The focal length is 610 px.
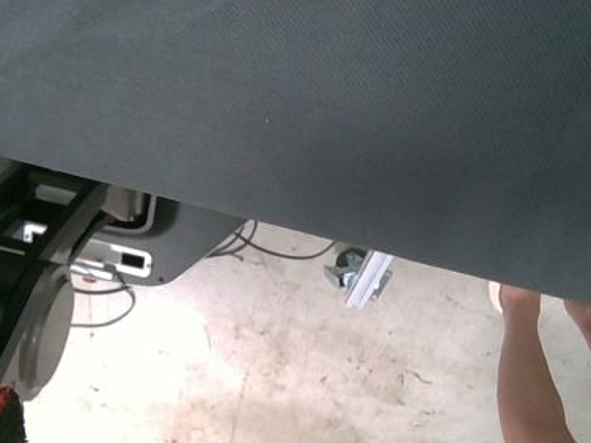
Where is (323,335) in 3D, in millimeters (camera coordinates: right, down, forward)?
(67, 286, 1512)

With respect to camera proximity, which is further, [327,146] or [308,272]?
[308,272]

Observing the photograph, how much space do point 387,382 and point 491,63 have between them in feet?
4.965

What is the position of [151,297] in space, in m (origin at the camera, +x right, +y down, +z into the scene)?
(-0.356, 0.188, 1.474)

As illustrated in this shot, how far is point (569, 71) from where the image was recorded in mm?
177

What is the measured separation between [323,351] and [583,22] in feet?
4.687

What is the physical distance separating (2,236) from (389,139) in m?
0.586

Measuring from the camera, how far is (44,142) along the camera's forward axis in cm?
20.1

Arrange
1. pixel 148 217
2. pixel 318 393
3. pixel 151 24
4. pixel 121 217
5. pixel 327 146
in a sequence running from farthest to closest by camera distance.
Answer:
pixel 318 393
pixel 148 217
pixel 121 217
pixel 327 146
pixel 151 24

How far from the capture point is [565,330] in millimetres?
1496

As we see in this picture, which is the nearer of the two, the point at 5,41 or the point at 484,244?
the point at 5,41

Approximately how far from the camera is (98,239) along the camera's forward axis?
37.34 inches

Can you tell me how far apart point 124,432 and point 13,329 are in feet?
5.037

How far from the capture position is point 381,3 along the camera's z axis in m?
0.169

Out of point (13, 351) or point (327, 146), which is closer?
point (327, 146)

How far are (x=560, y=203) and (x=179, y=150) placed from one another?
126mm

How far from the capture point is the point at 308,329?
150.0cm

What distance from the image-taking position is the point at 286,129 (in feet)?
0.638

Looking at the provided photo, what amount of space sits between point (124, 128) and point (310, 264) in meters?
1.187

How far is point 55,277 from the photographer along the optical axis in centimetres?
50.8

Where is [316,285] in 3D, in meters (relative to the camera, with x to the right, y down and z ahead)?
(0.047, 0.149, 1.409)

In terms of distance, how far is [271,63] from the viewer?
182mm

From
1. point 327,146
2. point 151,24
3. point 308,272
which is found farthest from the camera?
point 308,272
